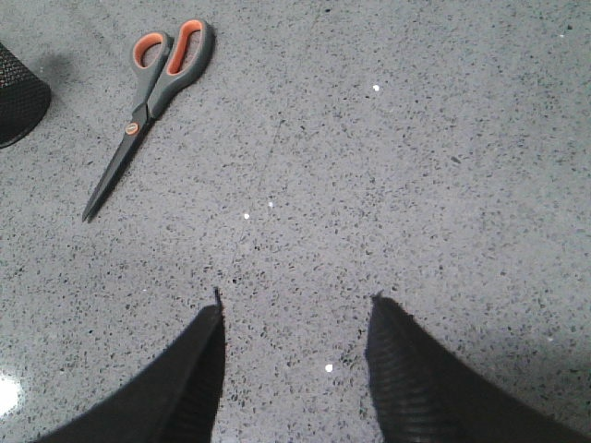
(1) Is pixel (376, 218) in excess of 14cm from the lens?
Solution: yes
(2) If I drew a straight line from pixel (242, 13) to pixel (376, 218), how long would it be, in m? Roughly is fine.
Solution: about 0.24m
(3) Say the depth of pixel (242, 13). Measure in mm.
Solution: about 405mm
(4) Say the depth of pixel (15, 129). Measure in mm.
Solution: about 411mm
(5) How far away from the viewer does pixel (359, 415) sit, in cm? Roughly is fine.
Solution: about 23cm
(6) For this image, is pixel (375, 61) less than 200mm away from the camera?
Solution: no
